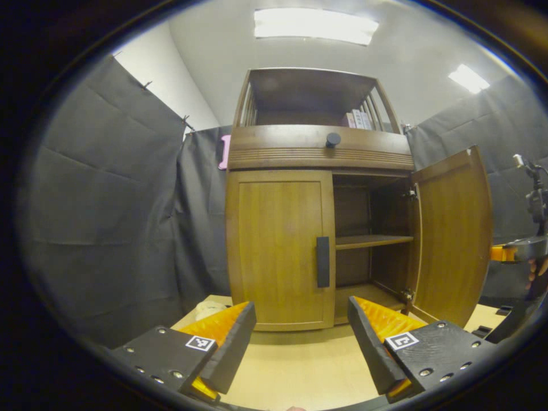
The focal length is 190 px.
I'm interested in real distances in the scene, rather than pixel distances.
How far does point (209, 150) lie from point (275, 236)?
1.189 metres

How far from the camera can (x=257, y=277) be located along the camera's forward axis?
430mm

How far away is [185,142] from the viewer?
1.353m

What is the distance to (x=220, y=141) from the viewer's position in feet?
4.402

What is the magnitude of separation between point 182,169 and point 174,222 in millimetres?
480

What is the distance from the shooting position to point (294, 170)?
449mm

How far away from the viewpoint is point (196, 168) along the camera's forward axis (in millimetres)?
1317

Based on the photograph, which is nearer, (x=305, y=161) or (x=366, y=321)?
(x=366, y=321)

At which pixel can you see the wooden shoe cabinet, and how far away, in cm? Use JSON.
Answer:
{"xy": [319, 154], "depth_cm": 45.7}

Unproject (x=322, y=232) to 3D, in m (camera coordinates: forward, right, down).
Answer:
(0.432, 0.118, 0.074)

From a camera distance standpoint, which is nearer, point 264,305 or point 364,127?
point 264,305

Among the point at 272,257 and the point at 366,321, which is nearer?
the point at 366,321

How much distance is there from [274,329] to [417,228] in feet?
1.872

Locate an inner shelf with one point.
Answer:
(373,241)

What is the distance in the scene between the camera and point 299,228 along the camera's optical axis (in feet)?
1.423

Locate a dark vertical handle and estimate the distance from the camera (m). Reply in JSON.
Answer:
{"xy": [323, 261], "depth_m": 0.414}

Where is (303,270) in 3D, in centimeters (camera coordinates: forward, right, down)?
(42.6, 7.2, 18.6)

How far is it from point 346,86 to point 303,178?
0.700 meters

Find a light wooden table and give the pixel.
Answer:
(295, 371)

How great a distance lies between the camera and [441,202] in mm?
344

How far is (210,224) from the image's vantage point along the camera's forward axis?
49.56 inches
